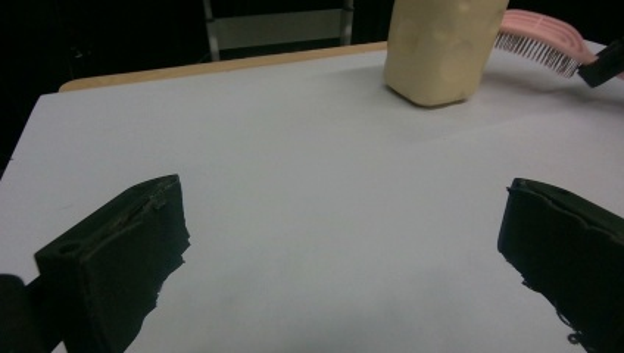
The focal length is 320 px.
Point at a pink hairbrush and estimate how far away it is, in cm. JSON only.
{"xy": [537, 37], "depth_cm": 33.0}
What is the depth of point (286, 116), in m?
0.310
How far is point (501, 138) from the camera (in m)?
0.289
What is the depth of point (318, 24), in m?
1.749
